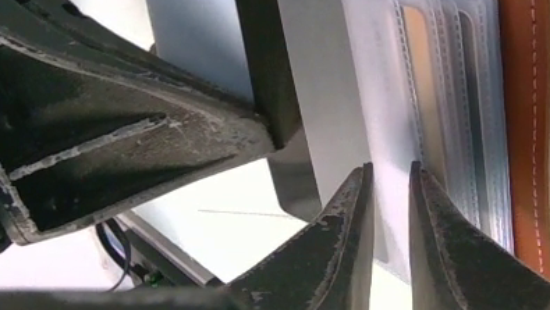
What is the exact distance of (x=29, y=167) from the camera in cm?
20.2

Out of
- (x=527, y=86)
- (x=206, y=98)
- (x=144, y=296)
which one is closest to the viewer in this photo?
(x=144, y=296)

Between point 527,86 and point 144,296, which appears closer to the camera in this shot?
point 144,296

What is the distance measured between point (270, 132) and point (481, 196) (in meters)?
0.08

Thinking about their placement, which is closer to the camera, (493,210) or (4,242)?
(493,210)

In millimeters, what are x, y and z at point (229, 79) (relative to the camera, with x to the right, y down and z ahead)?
(-14, -25, 202)

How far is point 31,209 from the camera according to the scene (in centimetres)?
20.7

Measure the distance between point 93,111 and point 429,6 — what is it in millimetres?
122

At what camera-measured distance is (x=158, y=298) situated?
3.7 cm

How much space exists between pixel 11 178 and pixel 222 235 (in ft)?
0.57

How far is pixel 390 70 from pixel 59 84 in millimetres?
111

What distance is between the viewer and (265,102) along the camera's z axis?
195 mm

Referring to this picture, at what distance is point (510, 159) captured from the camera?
130 millimetres

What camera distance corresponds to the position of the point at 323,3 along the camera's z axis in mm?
151

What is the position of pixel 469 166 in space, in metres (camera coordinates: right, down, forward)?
(0.045, 0.003, 0.134)

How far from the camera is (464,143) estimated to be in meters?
0.13

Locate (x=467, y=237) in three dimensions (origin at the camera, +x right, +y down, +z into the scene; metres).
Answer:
(0.032, 0.014, 0.096)

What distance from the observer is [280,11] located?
0.548ft

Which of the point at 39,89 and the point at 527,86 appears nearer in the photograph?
the point at 527,86

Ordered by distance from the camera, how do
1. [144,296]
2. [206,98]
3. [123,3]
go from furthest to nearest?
[123,3] → [206,98] → [144,296]

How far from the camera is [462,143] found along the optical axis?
0.432 ft

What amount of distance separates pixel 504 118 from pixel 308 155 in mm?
79

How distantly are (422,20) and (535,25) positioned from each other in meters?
0.02
